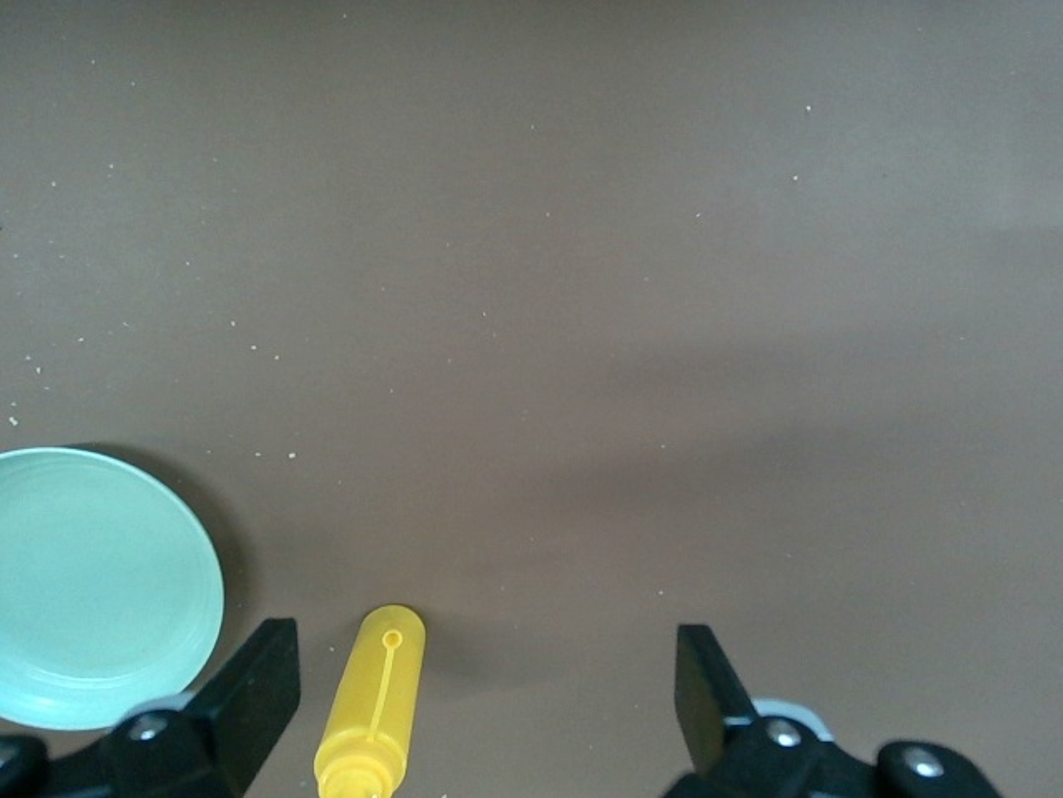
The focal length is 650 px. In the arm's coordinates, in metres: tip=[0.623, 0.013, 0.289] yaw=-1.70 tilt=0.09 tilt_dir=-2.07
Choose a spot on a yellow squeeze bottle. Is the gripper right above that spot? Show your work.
Yellow squeeze bottle: pixel (359, 763)
Spot straight below the gripper: (482, 427)
Gap right in the picture ≈ -0.068 m
Gap up in the picture ≈ -0.144 m
Picture right, in the arm's axes = (cos(yaw), sin(yaw)) = (cos(-1.70), sin(-1.70)) = (-0.129, -0.992)
Picture up, in the arm's axes = (-sin(yaw), cos(yaw)) = (0.992, -0.129)
Move = gap right · picture right + gap up · picture up = -0.068 · (-0.129, -0.992) + (-0.144) · (0.992, -0.129) = (-0.134, 0.086) m
New position = tip + move = (0.623, 0.013) + (-0.134, 0.086) = (0.489, 0.099) m
Length of the move = √((-0.134)² + 0.086²) = 0.159 m
Lined up (within 0.02 m)? 0.159 ≥ 0.02, so no
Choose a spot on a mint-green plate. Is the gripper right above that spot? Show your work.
Mint-green plate: pixel (112, 597)
Spot straight below the gripper: (482, 427)
Gap right in the picture ≈ -0.259 m
Gap up in the picture ≈ -0.110 m
Picture right, in the arm's axes = (cos(yaw), sin(yaw)) = (cos(-1.70), sin(-1.70)) = (-0.129, -0.992)
Picture up, in the arm's axes = (-sin(yaw), cos(yaw)) = (0.992, -0.129)
Move = gap right · picture right + gap up · picture up = -0.259 · (-0.129, -0.992) + (-0.110) · (0.992, -0.129) = (-0.076, 0.271) m
New position = tip + move = (0.623, 0.013) + (-0.076, 0.271) = (0.547, 0.284) m
Length of the move = √((-0.076)² + 0.271²) = 0.281 m
Lined up (within 0.02 m)? 0.281 ≥ 0.02, so no
